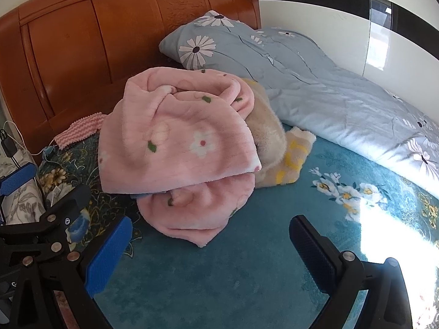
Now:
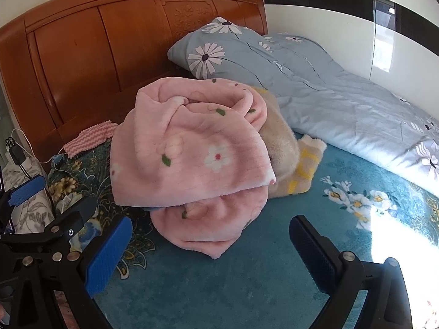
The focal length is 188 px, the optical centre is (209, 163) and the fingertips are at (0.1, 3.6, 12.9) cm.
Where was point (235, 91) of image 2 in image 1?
[222, 80]
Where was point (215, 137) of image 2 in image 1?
[200, 124]
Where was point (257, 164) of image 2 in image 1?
[242, 150]
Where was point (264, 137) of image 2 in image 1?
[250, 124]
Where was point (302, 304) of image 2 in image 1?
[290, 294]
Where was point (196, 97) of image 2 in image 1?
[184, 86]
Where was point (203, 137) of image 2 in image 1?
[189, 123]
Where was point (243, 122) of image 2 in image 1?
[228, 109]
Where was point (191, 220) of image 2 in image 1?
[176, 207]
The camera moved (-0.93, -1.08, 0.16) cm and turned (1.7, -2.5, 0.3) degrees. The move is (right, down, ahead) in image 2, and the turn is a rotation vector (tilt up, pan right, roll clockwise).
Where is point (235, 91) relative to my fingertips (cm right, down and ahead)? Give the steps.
Same point in image 1: (222, 80)
Lens distortion: small
With the camera's turn undone = (222, 80) rotated by (-1.7, 2.5, -0.3) degrees = (230, 86)
Parallax in x = 230 - 235 = -5 px, too small to triangulate
Depth by eye ≈ 28.4 cm
Right of the camera ≈ 4.2 cm
Down from the camera ≈ -11.6 cm
From the fingertips = (right, down, depth) - fingertips = (4.2, -11.6, 28.4) - (0.1, 3.6, 12.9) = (4.1, -15.2, 15.5) cm
Between the fingers? no
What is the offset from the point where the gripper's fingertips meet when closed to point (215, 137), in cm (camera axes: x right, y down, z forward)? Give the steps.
Same point in image 1: (200, 124)
Lens distortion: small
With the camera's turn undone = (200, 124) rotated by (-1.7, 2.5, -0.3) degrees = (208, 130)
Parallax in x = 208 - 215 = -7 px, too small to triangulate
Depth by eye ≈ 25.1 cm
Right of the camera = (x - centre x) * depth / focal length = (215 - 209) * 25.1 / 188 = 0.8 cm
Down from the camera = (y - centre y) * depth / focal length = (137 - 163) * 25.1 / 188 = -3.5 cm
From the fingertips = (right, down, depth) - fingertips = (0.8, -3.5, 25.1) - (0.1, 3.6, 12.9) = (0.7, -7.1, 12.2) cm
Between the fingers? no
